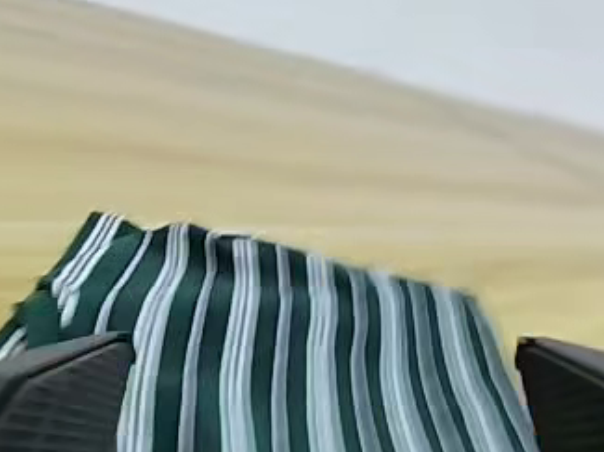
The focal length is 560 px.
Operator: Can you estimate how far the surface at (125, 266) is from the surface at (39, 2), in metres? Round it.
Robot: About 0.45 m
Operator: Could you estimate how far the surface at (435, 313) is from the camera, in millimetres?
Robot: About 297 mm
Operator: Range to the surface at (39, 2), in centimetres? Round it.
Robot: About 59 cm
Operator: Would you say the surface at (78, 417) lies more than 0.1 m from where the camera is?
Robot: No
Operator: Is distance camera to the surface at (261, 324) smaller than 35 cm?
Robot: Yes
